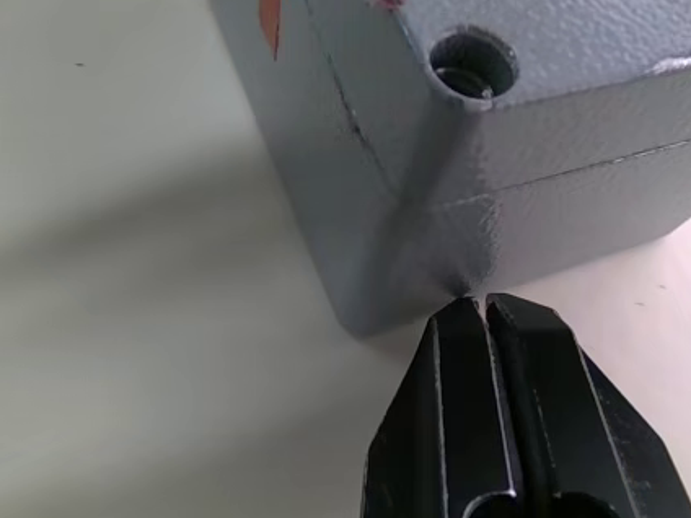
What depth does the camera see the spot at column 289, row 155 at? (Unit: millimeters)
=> 102 mm from the camera.
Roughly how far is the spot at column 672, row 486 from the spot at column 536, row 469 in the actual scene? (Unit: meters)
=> They're about 0.013 m apart.
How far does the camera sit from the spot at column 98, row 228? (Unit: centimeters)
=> It's 10.7 cm away.
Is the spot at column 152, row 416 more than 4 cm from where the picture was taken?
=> yes
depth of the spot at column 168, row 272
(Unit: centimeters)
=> 10.5 cm.
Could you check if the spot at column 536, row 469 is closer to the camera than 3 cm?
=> no
